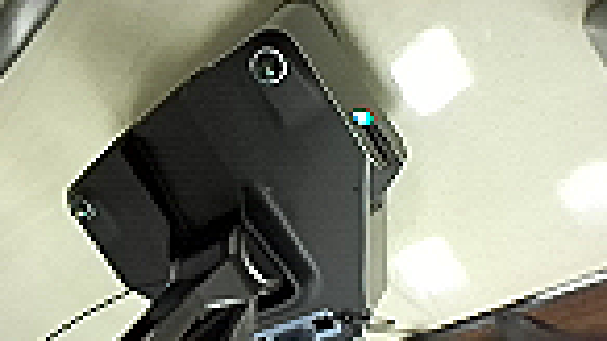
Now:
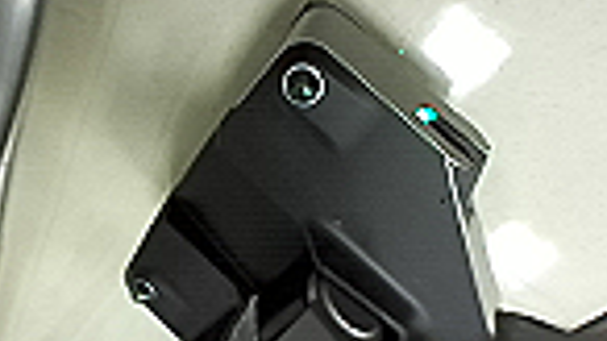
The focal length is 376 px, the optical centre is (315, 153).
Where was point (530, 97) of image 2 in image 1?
[457, 127]
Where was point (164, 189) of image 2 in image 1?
[123, 123]
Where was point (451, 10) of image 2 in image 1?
[413, 36]
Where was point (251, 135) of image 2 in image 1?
[214, 96]
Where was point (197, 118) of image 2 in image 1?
[170, 67]
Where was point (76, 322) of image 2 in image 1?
[1, 230]
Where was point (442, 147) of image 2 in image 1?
[366, 146]
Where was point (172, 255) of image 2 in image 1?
[117, 183]
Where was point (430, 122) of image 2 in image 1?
[363, 124]
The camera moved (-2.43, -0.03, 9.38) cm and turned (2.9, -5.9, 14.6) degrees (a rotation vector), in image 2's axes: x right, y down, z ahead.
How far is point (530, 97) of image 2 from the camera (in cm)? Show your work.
Same point in image 1: (457, 127)
Lens distortion: small
Without the rotation = (457, 127) rotated by (-2.9, 5.9, -14.6) degrees = (493, 104)
Shift in x = 493 − 530 = -37 px
Pixels from centre = 493 − 315 = 178 px
Depth = (focal length × move right − pixels from centre × move ahead) ÷ shift = (376 × (-2.43) − 178 × 9.38) ÷ (-37) = (-913.68 − 1669.64) ÷ (-37) = -2583.32 ÷ (-37) = 69.8 cm
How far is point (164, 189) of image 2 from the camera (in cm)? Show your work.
Same point in image 1: (123, 123)
Lens distortion: small
Without the rotation = (123, 123) rotated by (-2.9, 5.9, -14.6) degrees = (170, 185)
Shift in x = 170 − 164 = 6 px, too small to triangulate
Depth by eye ≈ 97.5 cm
